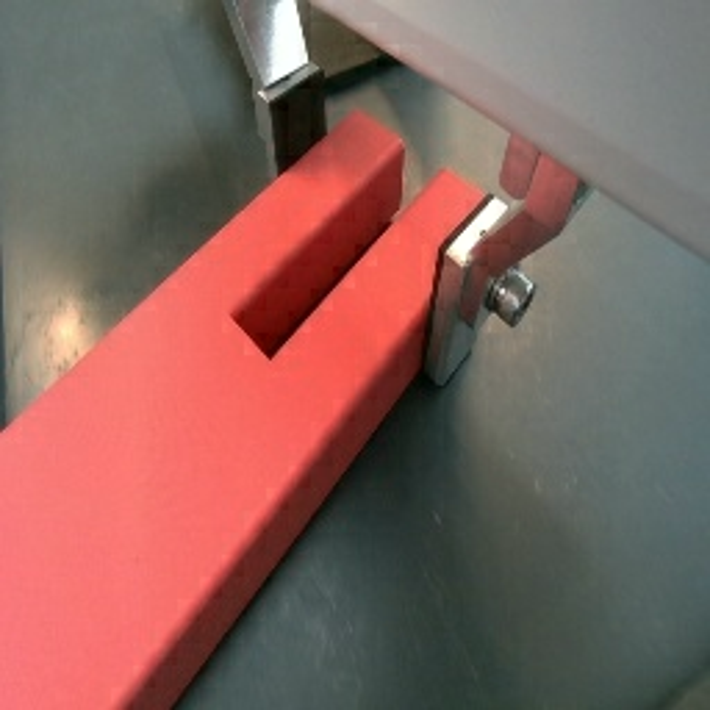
camera to the point at (178, 342) distance pls
(in cm) Leave out the unit.
12.0
Find the distance between the point at (392, 187) and the camera. (in cm) Leave out the unit.
16.2
What depth would a depth sensor at the camera report for the point at (597, 345) (cm)? Leave out the unit.
13.9
